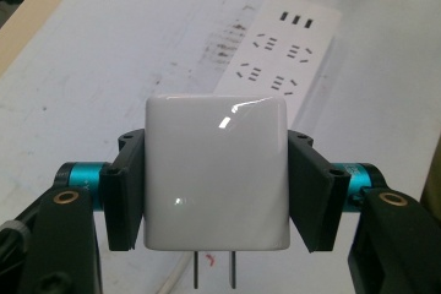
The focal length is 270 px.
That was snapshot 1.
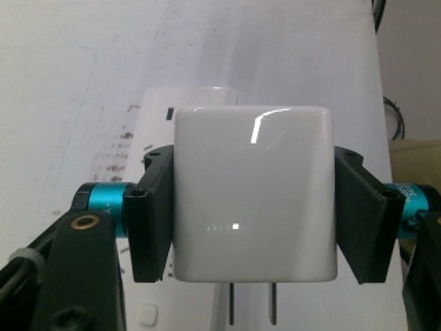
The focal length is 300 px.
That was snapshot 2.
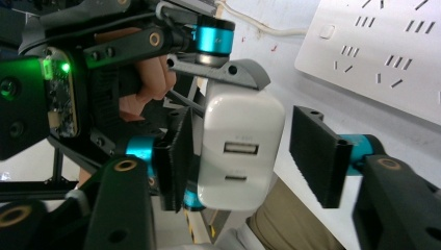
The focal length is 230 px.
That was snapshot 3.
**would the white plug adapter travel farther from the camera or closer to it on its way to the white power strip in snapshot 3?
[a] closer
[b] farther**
b

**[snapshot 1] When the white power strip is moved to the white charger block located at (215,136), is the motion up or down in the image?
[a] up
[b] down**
b

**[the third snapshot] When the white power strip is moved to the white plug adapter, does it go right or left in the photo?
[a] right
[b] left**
b

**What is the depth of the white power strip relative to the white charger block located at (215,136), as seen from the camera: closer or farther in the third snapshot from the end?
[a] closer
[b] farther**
b

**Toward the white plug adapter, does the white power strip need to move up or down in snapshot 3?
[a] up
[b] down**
b

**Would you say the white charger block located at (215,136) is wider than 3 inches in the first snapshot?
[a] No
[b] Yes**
a

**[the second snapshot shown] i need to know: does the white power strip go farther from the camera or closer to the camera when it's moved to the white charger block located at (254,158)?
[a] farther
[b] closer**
b

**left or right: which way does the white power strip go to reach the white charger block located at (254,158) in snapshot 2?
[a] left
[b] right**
b

